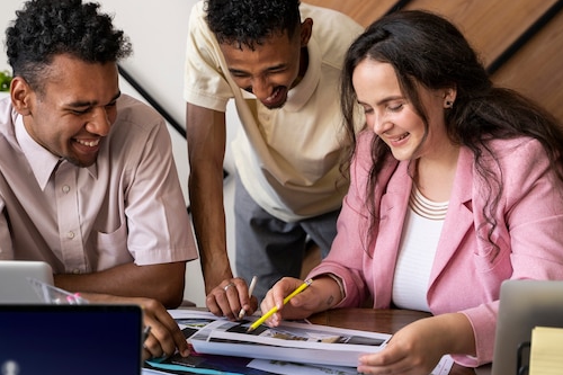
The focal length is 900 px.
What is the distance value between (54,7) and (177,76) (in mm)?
1229

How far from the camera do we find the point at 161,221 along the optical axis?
1.91m

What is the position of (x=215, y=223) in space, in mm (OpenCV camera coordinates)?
(-157, 86, 2138)

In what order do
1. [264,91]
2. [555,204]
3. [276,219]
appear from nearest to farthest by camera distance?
[555,204] → [264,91] → [276,219]

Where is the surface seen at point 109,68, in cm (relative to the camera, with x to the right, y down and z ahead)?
(-35, -24, 180)

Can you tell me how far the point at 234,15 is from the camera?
6.27ft

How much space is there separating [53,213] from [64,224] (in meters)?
0.03

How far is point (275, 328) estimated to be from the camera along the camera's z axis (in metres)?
1.59

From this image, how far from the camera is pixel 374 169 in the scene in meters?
1.88

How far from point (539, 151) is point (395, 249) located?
336 mm

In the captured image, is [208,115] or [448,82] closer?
[448,82]

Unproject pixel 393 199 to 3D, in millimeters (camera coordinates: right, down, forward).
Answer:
(228, 25, 1836)

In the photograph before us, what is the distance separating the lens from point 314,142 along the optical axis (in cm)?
227

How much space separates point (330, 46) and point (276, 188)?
1.37ft

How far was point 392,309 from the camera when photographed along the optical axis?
5.93 feet

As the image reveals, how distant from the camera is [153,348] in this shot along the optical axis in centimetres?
145

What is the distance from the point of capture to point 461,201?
1.73 meters

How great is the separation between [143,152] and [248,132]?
401 mm

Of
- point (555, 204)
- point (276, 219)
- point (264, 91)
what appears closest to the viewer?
point (555, 204)

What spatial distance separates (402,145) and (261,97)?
14.5 inches

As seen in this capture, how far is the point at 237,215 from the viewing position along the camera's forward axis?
8.84 feet

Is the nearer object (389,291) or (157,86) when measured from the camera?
(389,291)

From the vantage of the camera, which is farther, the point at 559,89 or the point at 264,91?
the point at 559,89
